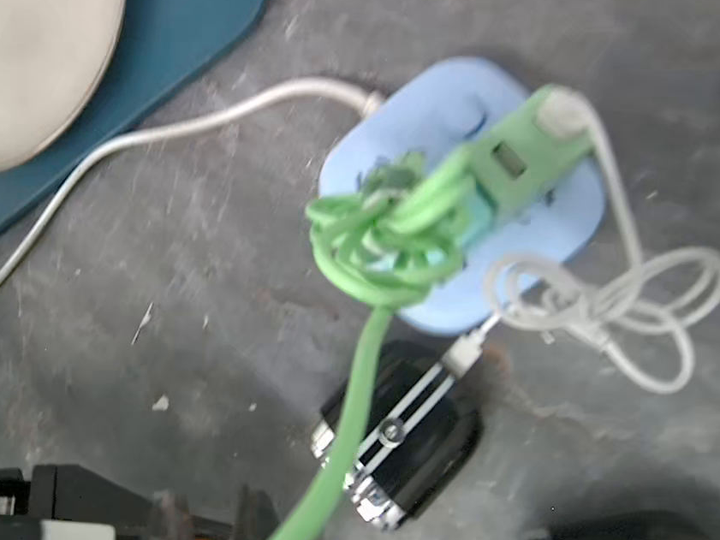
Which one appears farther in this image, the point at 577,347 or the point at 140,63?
the point at 140,63

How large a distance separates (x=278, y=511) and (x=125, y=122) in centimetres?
22.2

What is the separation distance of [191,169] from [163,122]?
3.7 centimetres

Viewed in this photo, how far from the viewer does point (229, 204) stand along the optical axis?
12.76 inches

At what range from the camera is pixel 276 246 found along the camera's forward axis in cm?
31.6

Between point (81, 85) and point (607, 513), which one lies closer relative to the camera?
point (607, 513)

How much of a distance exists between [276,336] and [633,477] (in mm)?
159

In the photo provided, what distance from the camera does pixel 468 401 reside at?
271 mm

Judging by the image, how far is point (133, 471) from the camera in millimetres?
319

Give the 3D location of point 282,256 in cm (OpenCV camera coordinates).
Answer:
(-4.4, -0.7, 31.5)

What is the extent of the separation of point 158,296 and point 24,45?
198mm

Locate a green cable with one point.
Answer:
[341, 443]

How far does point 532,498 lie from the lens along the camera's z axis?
11.20 inches

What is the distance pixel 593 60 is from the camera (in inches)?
11.64

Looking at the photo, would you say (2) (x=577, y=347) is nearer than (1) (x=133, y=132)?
Yes

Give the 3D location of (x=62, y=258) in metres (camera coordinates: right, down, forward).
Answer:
(-0.193, -0.005, 0.343)

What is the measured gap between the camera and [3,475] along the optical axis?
0.671 feet

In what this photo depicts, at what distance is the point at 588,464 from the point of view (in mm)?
282

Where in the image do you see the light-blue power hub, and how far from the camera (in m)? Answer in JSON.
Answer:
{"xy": [429, 113], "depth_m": 0.285}
